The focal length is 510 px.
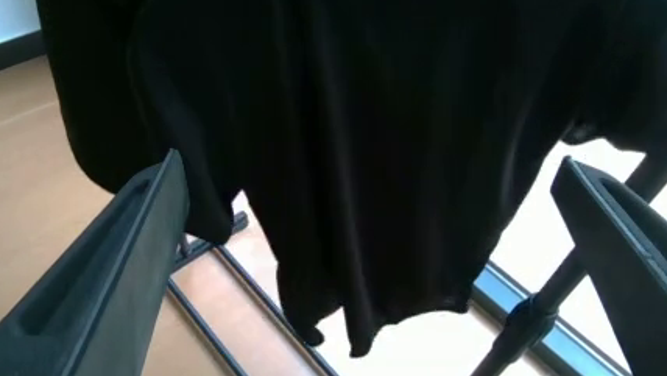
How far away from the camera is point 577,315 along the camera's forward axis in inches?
48.72

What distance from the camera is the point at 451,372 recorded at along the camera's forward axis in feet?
3.874

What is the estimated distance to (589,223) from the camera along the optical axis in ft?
0.401

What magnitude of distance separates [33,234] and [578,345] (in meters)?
1.388

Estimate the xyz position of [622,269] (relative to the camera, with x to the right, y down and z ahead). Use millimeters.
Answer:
(63, 18, 109)

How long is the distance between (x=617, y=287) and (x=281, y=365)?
44.33 inches

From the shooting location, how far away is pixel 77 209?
52.82 inches

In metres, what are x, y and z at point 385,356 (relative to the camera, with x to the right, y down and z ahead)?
(0.123, 0.402, 1.193)

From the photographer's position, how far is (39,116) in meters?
1.543

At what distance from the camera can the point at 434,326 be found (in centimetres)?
124.7

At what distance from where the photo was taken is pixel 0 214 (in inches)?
51.48

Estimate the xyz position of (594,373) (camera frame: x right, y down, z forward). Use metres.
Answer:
(0.623, 0.444, 1.189)

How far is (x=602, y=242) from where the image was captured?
116mm

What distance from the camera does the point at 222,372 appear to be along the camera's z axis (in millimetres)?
1117
